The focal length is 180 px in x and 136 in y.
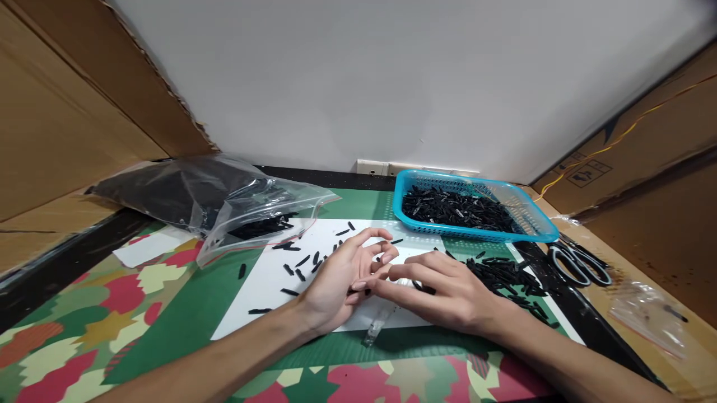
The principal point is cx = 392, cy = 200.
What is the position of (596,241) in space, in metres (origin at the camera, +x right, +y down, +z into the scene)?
(0.451, 0.120, 0.396)

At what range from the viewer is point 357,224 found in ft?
1.110

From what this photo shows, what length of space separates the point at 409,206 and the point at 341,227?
14.2 centimetres

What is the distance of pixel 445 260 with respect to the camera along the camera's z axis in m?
0.198

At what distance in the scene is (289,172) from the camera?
46.6 centimetres

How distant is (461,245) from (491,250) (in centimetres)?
5.9

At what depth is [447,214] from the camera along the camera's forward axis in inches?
13.34

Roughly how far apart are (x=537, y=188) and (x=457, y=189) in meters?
0.302

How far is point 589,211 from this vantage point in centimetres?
41.6

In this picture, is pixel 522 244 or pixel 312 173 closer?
pixel 522 244

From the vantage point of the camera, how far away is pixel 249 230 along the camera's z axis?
0.934 ft

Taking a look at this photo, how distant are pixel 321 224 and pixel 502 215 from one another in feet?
1.225

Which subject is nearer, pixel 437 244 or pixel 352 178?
pixel 437 244

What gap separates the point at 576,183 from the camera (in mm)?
444

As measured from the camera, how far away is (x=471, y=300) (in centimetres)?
16.4

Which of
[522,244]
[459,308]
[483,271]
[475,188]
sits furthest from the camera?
[475,188]

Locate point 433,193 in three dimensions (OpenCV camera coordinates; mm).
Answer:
(97, -20, 418)

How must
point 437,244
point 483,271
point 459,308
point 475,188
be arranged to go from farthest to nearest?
point 475,188, point 437,244, point 483,271, point 459,308

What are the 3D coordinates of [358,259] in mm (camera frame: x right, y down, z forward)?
(-42, 100, 228)

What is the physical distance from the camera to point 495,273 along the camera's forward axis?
11.44 inches

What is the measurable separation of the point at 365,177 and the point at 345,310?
1.258ft

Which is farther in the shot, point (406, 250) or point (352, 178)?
point (352, 178)

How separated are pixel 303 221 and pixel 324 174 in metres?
0.209
